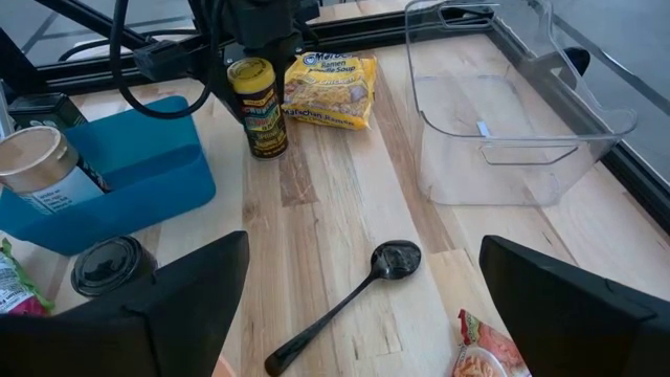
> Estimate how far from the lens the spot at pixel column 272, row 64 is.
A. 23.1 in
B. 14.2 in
B.
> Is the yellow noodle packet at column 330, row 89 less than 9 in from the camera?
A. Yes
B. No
B.
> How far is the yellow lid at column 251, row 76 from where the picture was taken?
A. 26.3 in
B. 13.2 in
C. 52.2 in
B.
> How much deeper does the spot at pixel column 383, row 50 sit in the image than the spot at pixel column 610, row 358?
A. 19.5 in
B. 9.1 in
A.
